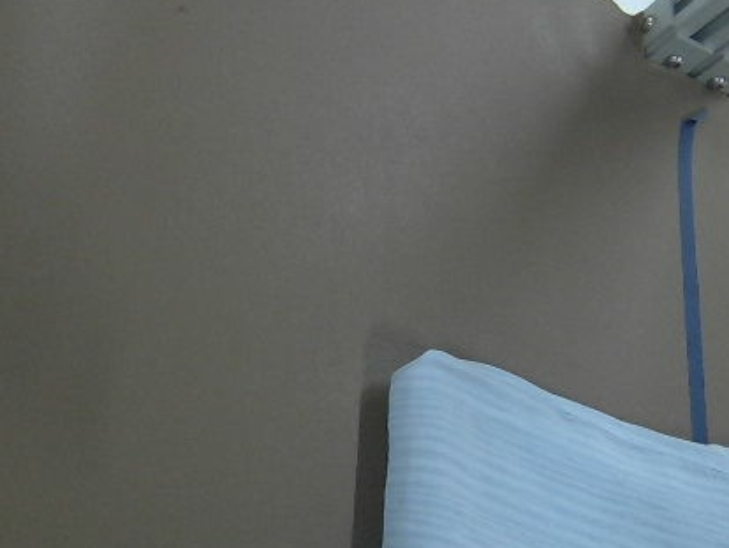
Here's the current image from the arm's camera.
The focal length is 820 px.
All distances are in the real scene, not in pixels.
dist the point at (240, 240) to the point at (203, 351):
49 millimetres
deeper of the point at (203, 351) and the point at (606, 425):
the point at (606, 425)
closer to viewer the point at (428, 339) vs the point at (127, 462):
the point at (127, 462)
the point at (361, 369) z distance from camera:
322 millimetres
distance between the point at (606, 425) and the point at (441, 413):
86 millimetres
